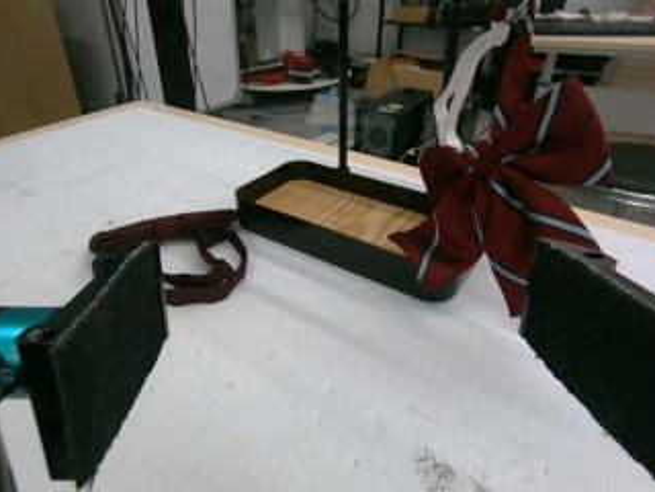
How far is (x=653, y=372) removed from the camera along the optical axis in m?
0.069

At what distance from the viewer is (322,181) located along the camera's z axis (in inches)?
17.10

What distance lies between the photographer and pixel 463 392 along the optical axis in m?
0.246

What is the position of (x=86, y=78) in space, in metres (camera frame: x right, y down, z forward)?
(-1.209, -0.839, 2.138)

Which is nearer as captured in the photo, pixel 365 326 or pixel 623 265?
pixel 365 326

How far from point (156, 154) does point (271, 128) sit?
6.798 ft

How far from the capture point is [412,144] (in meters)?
1.768

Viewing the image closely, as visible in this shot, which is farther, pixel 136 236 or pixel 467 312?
pixel 136 236

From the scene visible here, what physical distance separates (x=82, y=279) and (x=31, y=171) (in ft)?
0.831

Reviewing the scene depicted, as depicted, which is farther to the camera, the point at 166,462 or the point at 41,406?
the point at 166,462

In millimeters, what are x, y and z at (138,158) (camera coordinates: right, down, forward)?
(-227, -104, 516)

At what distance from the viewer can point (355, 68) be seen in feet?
10.177

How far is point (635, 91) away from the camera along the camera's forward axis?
160.3cm

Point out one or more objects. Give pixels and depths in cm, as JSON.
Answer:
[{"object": "black tray", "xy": [314, 240], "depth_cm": 34.0}, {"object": "dark red striped bow", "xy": [506, 173], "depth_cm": 25.9}]

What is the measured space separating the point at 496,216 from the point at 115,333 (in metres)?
0.233

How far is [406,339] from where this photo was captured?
27.6 centimetres

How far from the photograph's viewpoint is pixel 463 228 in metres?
0.285

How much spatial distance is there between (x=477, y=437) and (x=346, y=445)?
0.065 metres
